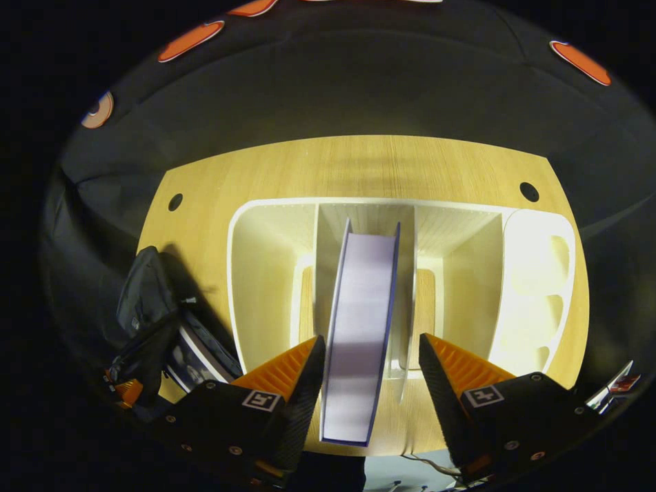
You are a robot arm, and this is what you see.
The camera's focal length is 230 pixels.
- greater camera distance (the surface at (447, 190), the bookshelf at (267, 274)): The surface at (447, 190).
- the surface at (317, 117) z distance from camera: 33.1 cm.
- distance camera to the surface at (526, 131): 21.9 cm.
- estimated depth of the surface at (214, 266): 39.1 cm.
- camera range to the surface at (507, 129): 24.1 cm.
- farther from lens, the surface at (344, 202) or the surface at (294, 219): The surface at (294, 219).
